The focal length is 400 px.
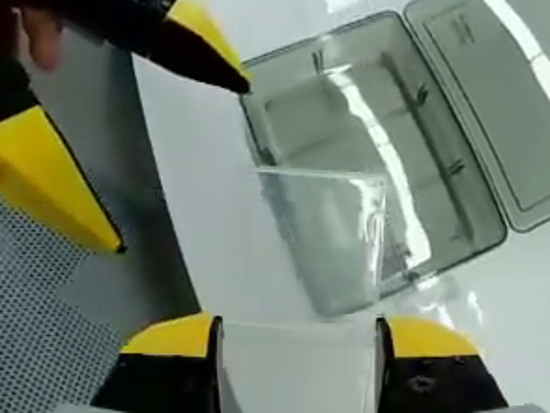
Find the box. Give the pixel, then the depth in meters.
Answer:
(442,146), 0.243 meters

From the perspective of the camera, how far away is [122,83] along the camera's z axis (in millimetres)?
306

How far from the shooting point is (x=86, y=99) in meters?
0.28

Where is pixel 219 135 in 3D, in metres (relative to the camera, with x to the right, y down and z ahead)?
(-0.040, -0.051, 0.281)

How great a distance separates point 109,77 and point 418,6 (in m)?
0.25

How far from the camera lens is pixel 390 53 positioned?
0.26m

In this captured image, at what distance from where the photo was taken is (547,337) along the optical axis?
223mm

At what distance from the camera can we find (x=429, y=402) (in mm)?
68

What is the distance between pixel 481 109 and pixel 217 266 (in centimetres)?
20.1

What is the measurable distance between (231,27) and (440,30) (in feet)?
0.54

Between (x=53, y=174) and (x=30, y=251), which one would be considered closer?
(x=53, y=174)

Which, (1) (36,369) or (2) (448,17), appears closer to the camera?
(1) (36,369)

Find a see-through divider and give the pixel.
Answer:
(315, 249)

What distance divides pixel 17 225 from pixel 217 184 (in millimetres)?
143

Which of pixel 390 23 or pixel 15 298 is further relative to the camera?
pixel 390 23

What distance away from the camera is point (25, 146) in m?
0.09

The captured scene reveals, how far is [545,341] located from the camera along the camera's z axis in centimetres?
22.3

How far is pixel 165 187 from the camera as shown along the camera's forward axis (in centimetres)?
28.3

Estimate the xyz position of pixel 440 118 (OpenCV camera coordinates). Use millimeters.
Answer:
(105, -53, 231)
